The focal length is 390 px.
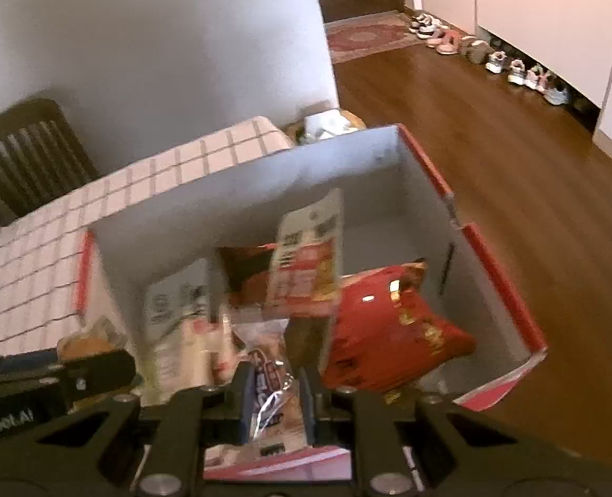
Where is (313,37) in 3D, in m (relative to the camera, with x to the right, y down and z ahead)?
(0.034, -0.645, 1.069)

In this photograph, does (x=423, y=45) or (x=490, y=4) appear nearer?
(x=490, y=4)

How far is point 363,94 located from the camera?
6.214 ft

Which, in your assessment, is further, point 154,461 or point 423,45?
point 423,45

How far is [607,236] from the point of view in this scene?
1.134 m

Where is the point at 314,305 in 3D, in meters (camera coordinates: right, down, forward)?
(0.006, 0.035, 0.237)

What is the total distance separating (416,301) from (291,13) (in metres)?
1.056

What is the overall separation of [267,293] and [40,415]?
0.645ft

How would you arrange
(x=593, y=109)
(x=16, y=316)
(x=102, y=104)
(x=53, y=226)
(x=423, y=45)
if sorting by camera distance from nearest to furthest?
(x=16, y=316), (x=53, y=226), (x=102, y=104), (x=593, y=109), (x=423, y=45)

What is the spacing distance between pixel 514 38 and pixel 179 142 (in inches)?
70.57

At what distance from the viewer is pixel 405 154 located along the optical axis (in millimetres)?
301

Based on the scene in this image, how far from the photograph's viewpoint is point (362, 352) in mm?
210

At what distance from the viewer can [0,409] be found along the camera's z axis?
0.274 feet

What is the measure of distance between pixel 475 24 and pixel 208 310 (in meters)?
2.440

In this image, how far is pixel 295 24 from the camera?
40.22 inches

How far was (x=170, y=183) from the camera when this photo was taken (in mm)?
478

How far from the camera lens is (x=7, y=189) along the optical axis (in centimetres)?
103.3

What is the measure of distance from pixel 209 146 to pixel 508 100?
177.4 cm

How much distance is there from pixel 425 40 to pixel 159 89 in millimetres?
1847

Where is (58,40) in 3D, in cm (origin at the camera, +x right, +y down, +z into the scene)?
(-66.7, -59.9, 81.3)

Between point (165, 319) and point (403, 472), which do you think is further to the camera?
point (165, 319)

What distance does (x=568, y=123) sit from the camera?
153.4 centimetres

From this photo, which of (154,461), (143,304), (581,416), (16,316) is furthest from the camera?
(581,416)
